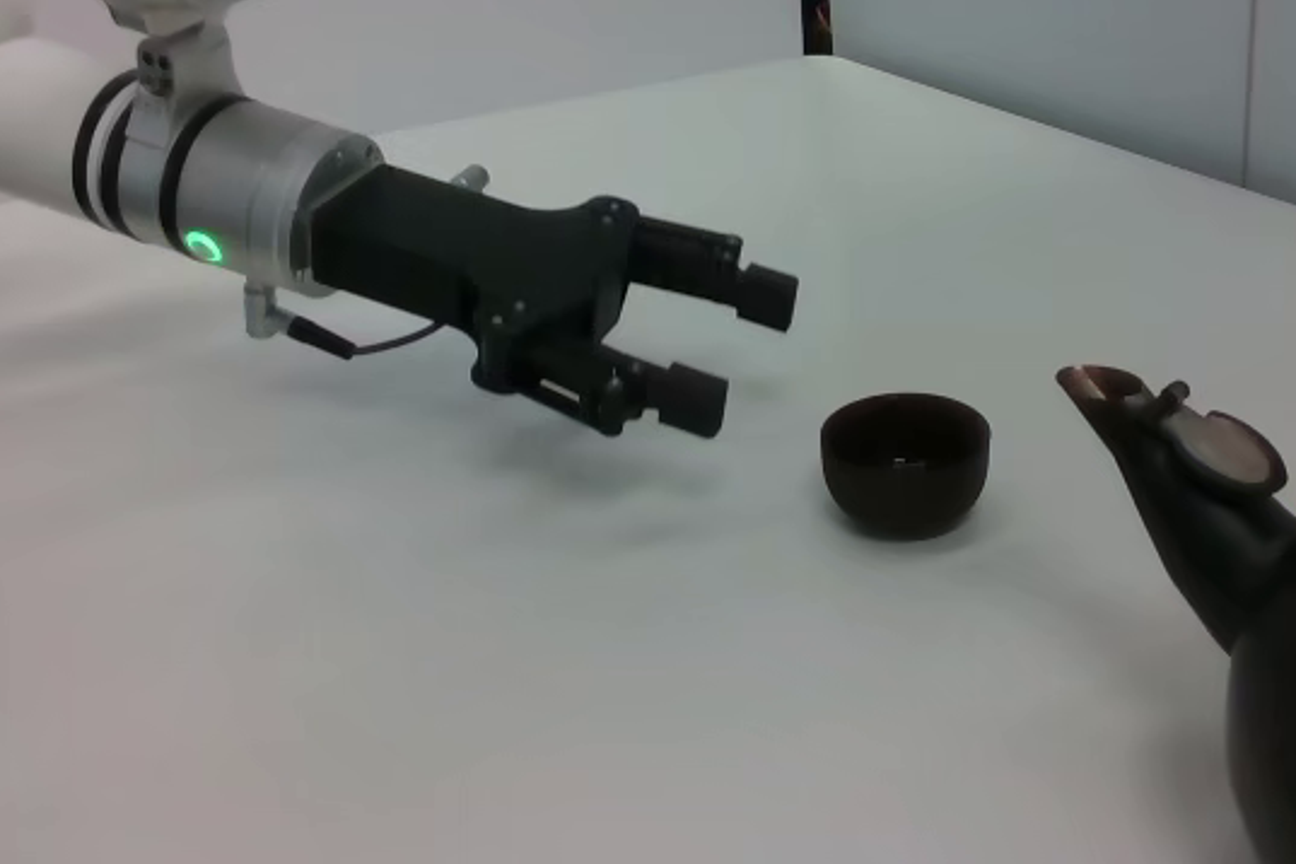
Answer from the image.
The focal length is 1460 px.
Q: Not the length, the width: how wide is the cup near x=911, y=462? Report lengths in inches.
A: 2.0
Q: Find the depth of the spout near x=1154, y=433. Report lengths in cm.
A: 31.2
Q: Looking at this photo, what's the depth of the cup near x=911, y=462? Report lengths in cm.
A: 45.9
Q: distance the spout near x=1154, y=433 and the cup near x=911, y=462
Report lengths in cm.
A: 15.4
